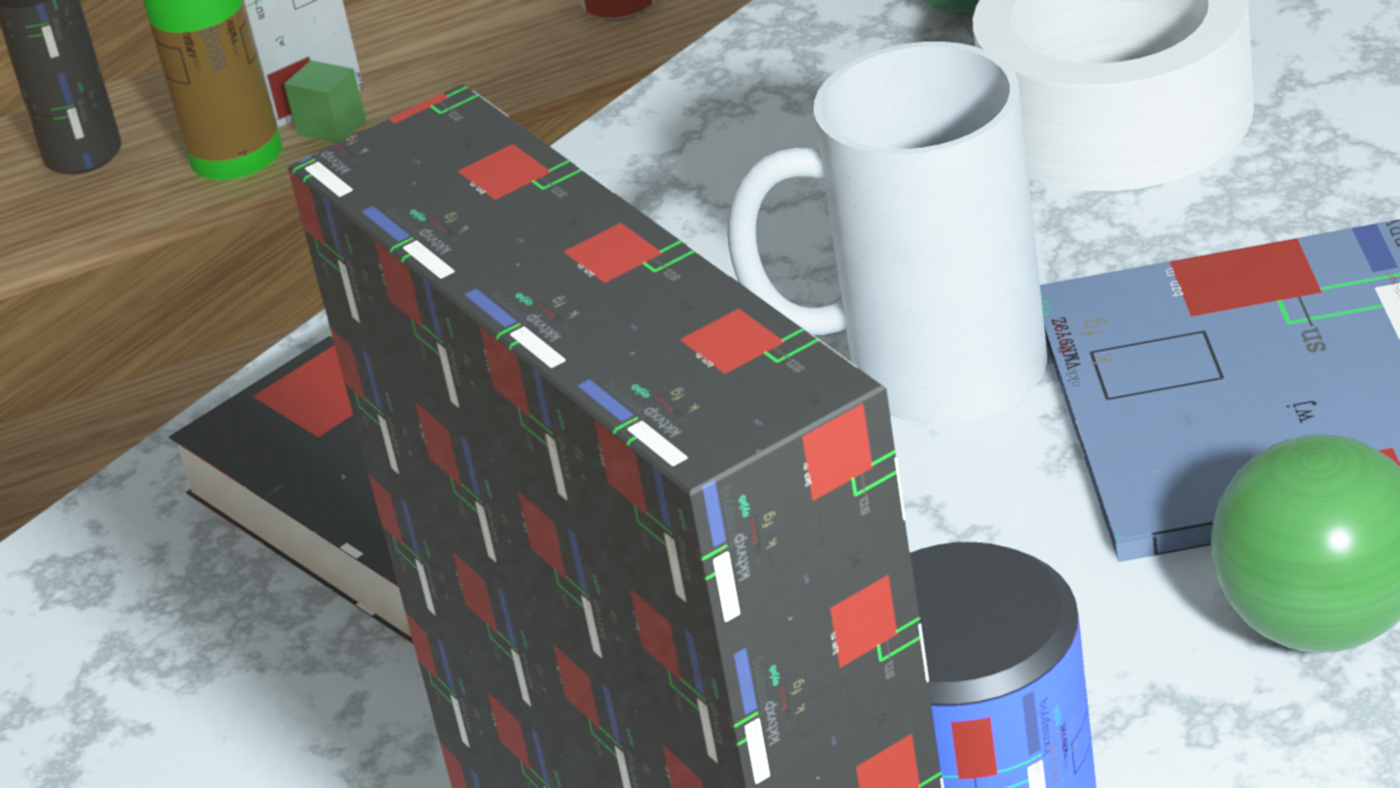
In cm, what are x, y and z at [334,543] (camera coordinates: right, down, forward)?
(-12.4, 5.1, 112.4)

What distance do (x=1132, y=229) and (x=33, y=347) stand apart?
1376mm

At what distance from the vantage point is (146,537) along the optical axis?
118.6 centimetres

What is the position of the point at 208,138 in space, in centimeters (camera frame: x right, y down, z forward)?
(-31.3, -16.3, 211.6)

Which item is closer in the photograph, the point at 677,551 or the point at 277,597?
the point at 677,551

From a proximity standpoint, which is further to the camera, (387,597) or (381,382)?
(387,597)

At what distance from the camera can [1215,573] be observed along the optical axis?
3.422 ft

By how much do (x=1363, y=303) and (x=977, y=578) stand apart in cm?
31.5

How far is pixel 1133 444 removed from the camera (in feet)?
3.710

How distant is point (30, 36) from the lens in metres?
2.099

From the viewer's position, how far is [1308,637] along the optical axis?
1021 millimetres

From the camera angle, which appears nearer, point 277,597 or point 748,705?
point 748,705

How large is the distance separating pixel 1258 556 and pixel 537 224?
29.7 cm

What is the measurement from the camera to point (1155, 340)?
1.175 meters

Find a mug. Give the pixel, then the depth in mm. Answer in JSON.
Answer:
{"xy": [919, 229], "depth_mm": 1120}

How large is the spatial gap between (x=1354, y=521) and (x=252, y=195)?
1221 millimetres

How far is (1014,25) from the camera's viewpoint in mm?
1297

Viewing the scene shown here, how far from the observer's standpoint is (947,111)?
3.835ft
